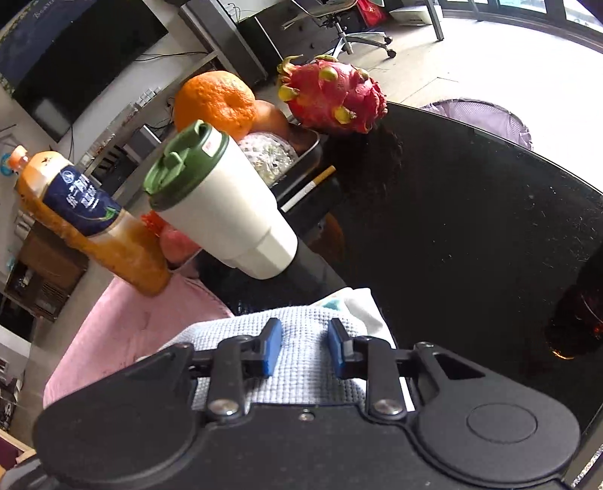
Question: What's the depth to the dragon fruit? (Unit: centimeters) Number only. Answer "None" if you can't see it.
Answer: 28.1

Question: Is it the spot at pixel x=358, y=203 or the spot at pixel x=150, y=57 that's farther from the camera?
Answer: spot at pixel x=150, y=57

Question: Please verify whether the lens is less than 40 centimeters from the black glossy table at x=471, y=226. Answer "None" if you can't see it.
Answer: Yes

Question: How far back from the lens is the spot at pixel x=372, y=249? (Unit: centimeters) Number only.
Answer: 24.4

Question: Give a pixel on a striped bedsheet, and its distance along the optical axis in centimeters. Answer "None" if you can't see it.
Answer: None

Question: Do you have the pink towel in sight?
Answer: Yes

